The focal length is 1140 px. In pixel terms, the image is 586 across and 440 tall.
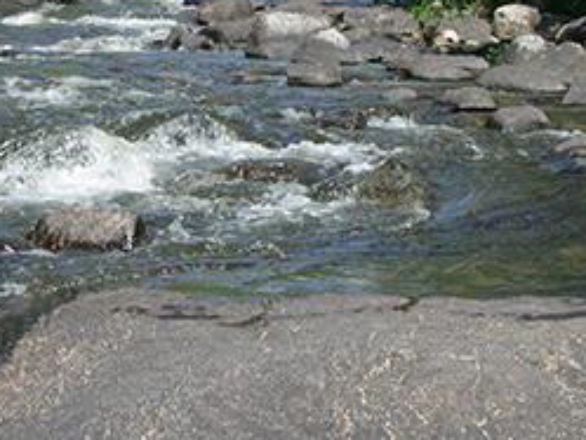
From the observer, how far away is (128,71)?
1855 centimetres

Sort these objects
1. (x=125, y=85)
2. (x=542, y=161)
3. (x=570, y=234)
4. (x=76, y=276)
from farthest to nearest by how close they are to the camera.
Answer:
(x=125, y=85)
(x=542, y=161)
(x=570, y=234)
(x=76, y=276)

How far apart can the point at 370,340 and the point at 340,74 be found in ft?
40.4

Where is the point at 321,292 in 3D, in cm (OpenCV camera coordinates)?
(17, 47, 756)

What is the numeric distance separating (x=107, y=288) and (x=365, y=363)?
8.33 feet

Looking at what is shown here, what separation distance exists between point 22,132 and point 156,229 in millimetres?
4203

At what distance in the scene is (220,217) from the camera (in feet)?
32.0

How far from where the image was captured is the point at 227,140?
12.7 meters

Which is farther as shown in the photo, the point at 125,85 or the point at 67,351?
the point at 125,85

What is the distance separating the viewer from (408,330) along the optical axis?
601 cm

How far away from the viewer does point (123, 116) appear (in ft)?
45.0

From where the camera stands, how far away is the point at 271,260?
27.9 feet

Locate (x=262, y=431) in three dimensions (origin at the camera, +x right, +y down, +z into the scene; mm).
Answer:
(-137, 887, 4916)

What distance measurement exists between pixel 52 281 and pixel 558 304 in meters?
3.29

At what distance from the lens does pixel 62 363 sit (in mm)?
5697

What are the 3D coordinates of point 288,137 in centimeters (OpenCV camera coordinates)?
(-6, -95, 1311)

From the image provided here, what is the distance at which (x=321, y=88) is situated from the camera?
56.5 feet

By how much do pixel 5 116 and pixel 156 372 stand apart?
30.3 ft

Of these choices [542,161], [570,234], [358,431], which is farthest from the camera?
[542,161]

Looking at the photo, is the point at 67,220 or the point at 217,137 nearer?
the point at 67,220

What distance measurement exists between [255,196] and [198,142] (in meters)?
2.27

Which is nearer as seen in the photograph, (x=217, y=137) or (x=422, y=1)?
(x=217, y=137)

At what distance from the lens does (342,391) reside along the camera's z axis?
17.3 ft
